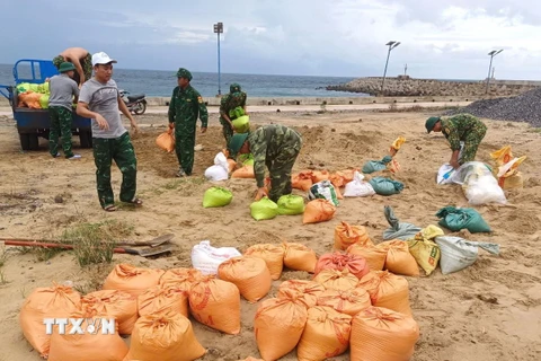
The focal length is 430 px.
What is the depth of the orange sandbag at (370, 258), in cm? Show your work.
Opposite edges: (351, 244), (383, 269)
Actual size: about 29.2 cm
Size in pixels = sqrt((383 - 351)^2 + (269 - 244)^2) = 41 px
Distance from the camera = focal length * actual size / size in pixels = 430 * 29.2 / 41 = 306.2 cm
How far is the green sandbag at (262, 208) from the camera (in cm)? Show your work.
Opposite edges: (249, 208), (278, 208)
Actual size: about 28.5 cm
Size in pixels = 278 - 249 = 29 px
Distance from the camera = focal length * actual size / size in pixels = 430 * 28.5 / 29 = 422.6 cm
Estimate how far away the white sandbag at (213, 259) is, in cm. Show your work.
Opposite edges: (190, 254), (241, 254)
Actual size: about 35.9 cm
Size in pixels = 241 - 190 = 51 px
Distance from the camera = focal length * actual size / size in pixels = 430 * 35.9 / 51 = 302.7 cm
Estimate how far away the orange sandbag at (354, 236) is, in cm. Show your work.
Opposite edges: (333, 240), (371, 240)
Actual size: about 30.4 cm
Size in pixels = 371 - 333 = 38 px
Distance from the camera = focal length * actual size / size in pixels = 430 * 30.4 / 38 = 344.0 cm
